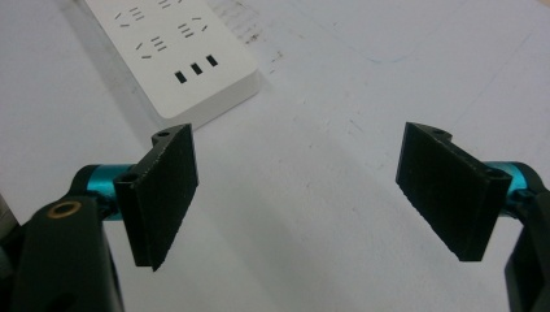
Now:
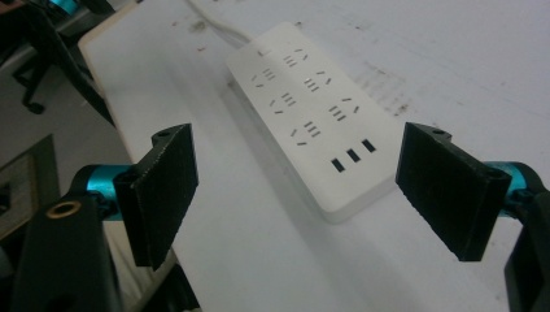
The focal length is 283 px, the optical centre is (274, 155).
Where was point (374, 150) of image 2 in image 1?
[216, 64]
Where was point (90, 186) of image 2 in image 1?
on the gripper
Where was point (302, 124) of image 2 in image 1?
[149, 38]
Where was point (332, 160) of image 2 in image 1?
[176, 73]
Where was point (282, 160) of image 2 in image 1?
[131, 80]
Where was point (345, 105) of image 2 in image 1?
[194, 24]
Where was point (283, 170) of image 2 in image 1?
[132, 90]
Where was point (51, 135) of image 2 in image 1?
out of view
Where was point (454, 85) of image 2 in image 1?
[298, 21]
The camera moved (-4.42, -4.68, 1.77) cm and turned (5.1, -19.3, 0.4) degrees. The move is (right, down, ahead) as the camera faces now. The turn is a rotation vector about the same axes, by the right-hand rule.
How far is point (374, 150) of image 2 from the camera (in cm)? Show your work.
In image 1: (216, 64)
Lens distortion: small
With the camera's turn undone = (216, 64) rotated by (-5.1, 19.3, -0.4) degrees = (312, 92)
Shift in x = 312 − 374 = -62 px
Pixels from centre = 312 − 274 = 38 px
Depth = (focal length × move right − pixels from centre × move ahead) / shift = (283 × (-4.42) − 38 × 1.77) / (-62) = (-1250.86 − 67.26) / (-62) = -1318.12 / (-62) = 21.3 cm
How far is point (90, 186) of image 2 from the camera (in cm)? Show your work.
In image 1: it moves with the camera, so can't triangulate
Estimated depth ≈ 8.0 cm
